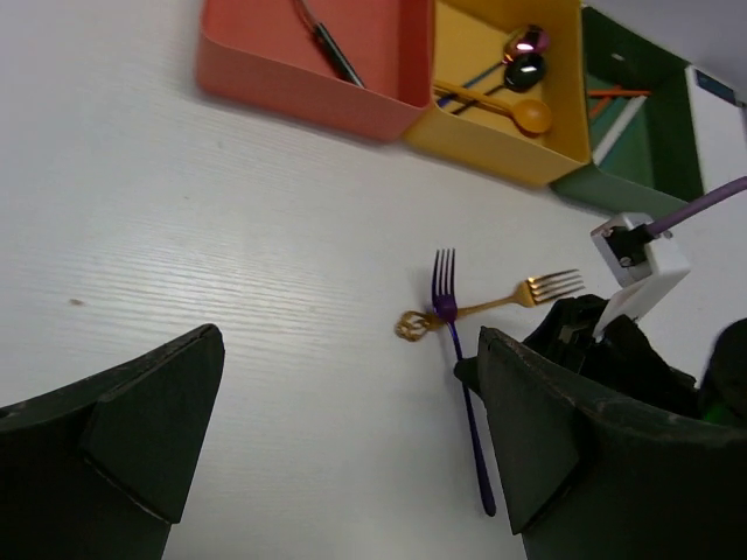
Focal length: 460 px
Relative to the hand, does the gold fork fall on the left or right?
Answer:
Should be right.
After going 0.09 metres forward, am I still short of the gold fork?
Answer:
yes
